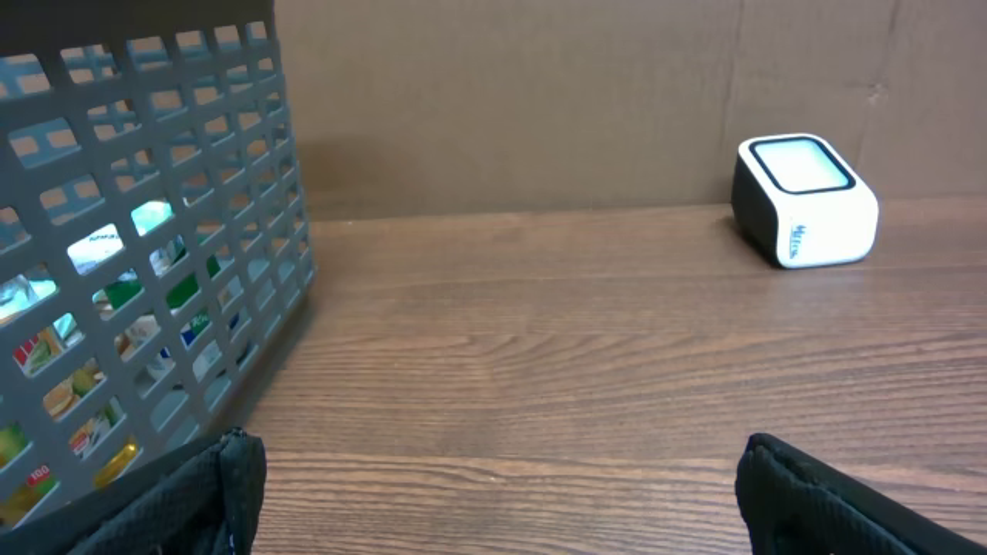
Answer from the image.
TCP lateral offset to the basket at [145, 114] = 16.3 cm to the left.
wrist-cam vertical offset from the tool axis to the basket = 3.9 cm up.
the basket offset from the fingertips along pointing direction = 17.0 cm.
